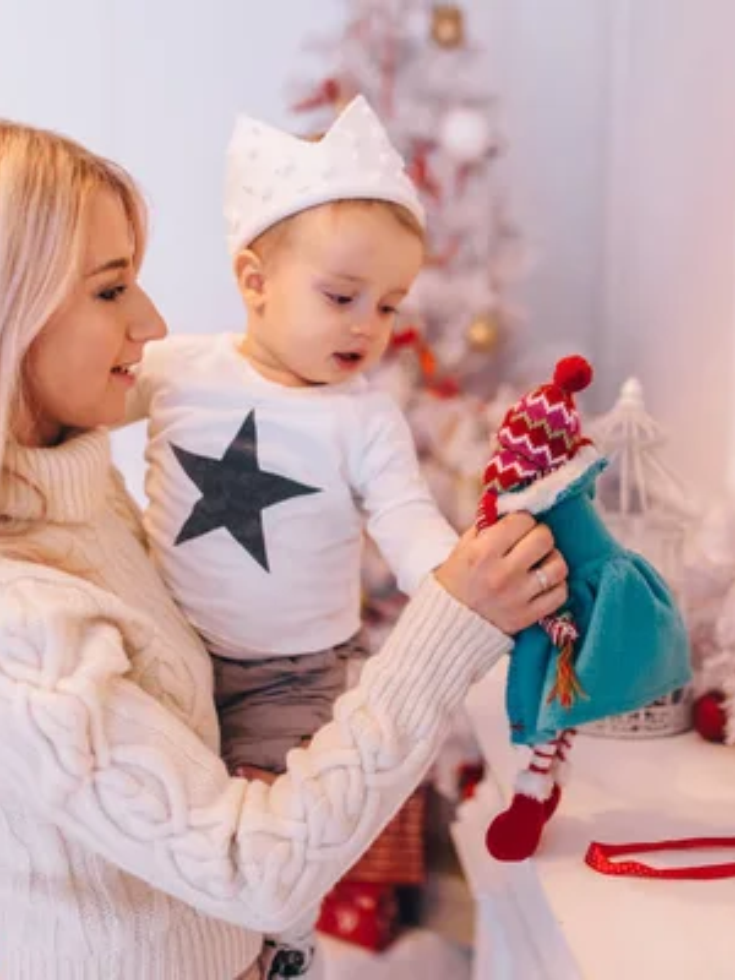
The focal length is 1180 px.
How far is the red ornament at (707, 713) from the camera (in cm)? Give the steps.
Opposite edges: (712, 689), (712, 743)
Real size ≈ 6.9 cm
Size in the image = 743 − 689 = 54 px
Distance from the camera = focal length × real size / size in the image = 1180 × 6.9 / 54 = 150.8 cm
